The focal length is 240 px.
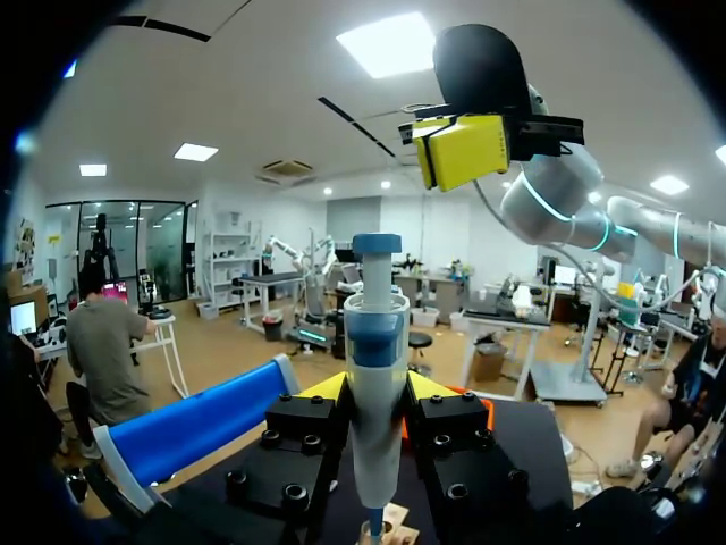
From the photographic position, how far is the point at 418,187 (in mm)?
4667

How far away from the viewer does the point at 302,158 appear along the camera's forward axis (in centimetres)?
330.4

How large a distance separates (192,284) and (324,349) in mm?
4267

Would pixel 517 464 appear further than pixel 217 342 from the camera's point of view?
No

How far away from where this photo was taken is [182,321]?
304.5 cm

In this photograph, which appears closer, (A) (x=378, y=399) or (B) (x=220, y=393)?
(A) (x=378, y=399)

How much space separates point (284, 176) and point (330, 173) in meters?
0.944

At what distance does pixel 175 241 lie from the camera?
4.073 meters

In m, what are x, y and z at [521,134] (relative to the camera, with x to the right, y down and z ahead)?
(0.096, -0.098, 0.114)

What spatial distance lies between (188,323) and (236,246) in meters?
1.845

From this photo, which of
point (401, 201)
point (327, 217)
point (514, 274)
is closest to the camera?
point (514, 274)

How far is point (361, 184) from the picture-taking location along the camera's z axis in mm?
4635

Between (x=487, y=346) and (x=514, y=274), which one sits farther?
(x=514, y=274)

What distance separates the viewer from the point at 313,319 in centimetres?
279.5

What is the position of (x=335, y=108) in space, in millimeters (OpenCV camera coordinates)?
(-395, -1744, 1905)

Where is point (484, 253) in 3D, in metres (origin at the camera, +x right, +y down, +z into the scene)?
(2.331, -0.645, 4.724)

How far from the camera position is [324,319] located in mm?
2799

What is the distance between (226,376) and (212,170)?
3.525 m

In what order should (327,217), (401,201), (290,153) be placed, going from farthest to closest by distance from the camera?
1. (327,217)
2. (401,201)
3. (290,153)

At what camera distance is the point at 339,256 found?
595.7 centimetres

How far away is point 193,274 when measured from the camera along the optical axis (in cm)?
456.2

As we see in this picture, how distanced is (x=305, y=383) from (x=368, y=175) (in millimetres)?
3525

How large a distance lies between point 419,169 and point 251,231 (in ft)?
11.561
